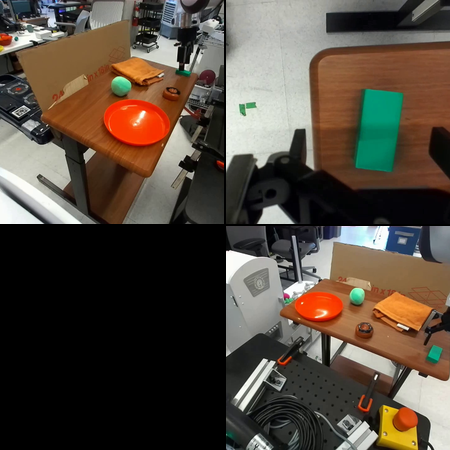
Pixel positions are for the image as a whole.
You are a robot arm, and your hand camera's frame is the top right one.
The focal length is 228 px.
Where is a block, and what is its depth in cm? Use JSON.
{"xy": [379, 130], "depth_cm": 16.7}
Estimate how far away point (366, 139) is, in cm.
16.8
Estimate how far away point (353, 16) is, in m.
0.870
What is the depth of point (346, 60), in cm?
18.0
